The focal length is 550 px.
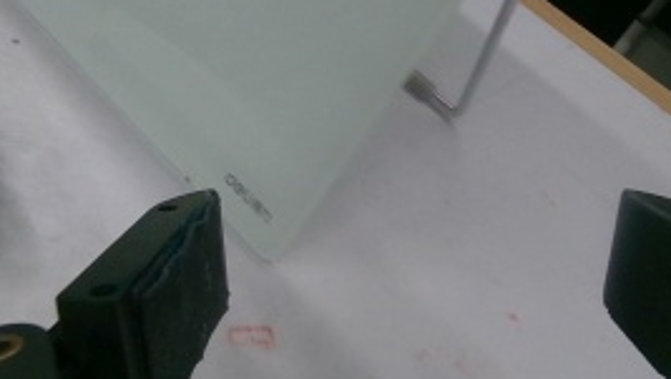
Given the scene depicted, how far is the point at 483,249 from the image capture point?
0.734 feet

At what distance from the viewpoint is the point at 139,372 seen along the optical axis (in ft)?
0.226

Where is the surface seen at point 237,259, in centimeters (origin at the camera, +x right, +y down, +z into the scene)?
(-3.2, 2.4, 18.5)

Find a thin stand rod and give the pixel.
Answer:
(496, 21)

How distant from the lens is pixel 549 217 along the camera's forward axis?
0.251 meters

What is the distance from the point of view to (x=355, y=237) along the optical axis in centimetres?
20.7

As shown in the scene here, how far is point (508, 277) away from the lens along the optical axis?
21.7cm

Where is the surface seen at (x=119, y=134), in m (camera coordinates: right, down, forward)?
(-0.078, -0.020, 0.206)

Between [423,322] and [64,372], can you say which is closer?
[64,372]

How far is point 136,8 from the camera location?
0.201m

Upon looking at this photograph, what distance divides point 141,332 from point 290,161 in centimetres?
11.1

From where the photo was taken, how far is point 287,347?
0.554ft

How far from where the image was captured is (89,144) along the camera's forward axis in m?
0.199

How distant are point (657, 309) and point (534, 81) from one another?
0.279 m

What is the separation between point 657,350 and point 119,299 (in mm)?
78

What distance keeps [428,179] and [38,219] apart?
0.491ft

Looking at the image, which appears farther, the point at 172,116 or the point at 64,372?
the point at 172,116
